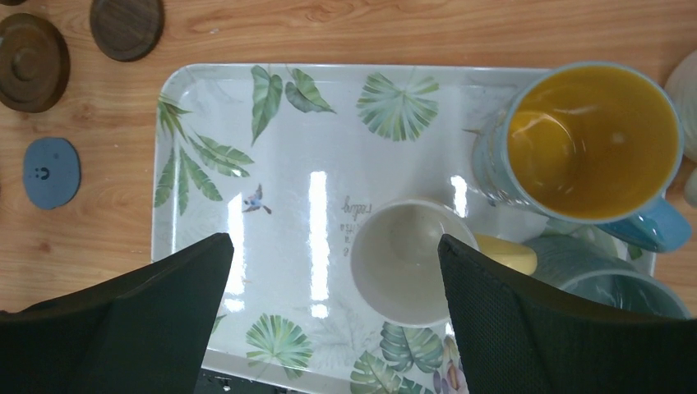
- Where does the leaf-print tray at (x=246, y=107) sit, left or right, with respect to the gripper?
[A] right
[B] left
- [B] left
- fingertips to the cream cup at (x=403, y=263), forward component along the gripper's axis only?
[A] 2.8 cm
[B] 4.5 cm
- [B] 4.5 cm
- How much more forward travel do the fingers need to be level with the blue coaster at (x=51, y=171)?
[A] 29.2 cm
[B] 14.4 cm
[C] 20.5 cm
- [C] 20.5 cm
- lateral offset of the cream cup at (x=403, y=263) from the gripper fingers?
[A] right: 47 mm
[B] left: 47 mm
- [A] right: 47 mm
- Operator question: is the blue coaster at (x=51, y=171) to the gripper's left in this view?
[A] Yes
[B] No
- [A] Yes
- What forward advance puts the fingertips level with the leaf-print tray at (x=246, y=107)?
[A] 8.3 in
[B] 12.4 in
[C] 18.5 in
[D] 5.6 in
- [A] 8.3 in
